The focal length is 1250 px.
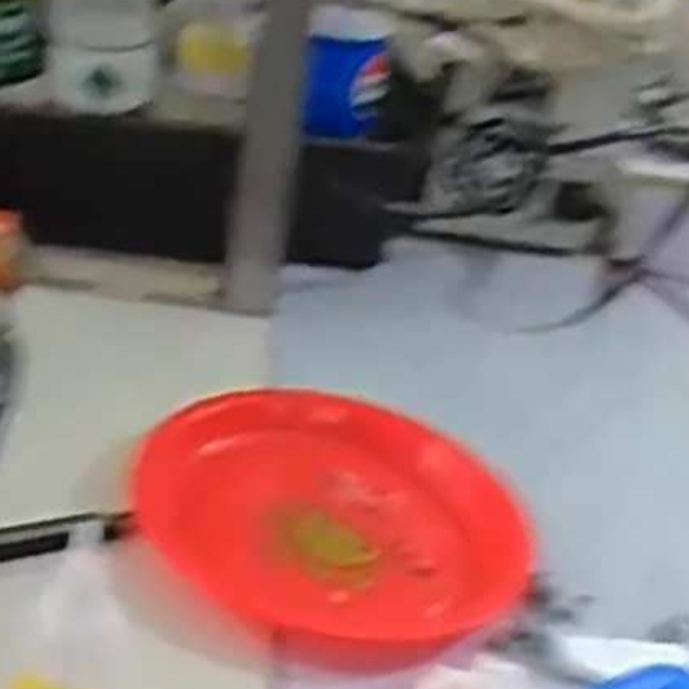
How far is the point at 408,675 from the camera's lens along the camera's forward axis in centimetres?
50.5

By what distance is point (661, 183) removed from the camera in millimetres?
928

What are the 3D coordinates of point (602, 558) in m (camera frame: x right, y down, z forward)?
(0.123, 0.102, 0.600)

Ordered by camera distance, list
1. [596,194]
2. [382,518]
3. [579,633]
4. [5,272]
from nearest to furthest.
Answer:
[579,633], [382,518], [5,272], [596,194]

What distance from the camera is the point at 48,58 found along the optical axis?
765 mm

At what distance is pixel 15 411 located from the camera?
0.61 metres

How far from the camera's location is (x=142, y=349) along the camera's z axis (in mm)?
691

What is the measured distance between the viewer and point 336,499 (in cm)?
61.0

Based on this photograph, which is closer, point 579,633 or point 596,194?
point 579,633

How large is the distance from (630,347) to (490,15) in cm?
23.5

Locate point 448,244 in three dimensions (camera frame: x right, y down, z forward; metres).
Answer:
(0.073, -0.071, 0.891)

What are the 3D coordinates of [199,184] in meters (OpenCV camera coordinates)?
(-0.095, -0.104, 0.818)

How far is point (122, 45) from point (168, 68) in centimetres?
5.3

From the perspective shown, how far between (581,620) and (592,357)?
26.0 centimetres

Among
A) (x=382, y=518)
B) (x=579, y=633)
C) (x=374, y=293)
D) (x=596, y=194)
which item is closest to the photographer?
(x=579, y=633)

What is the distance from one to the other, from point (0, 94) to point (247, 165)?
150 millimetres

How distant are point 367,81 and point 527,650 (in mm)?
410

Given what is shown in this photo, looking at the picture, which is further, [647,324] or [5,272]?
[647,324]

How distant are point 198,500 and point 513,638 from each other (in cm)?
15.7

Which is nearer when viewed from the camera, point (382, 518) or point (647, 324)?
point (382, 518)

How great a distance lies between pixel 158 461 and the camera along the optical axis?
58.3 centimetres

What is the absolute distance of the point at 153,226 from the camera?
2.706 feet

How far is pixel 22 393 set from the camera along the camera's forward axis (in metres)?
0.62
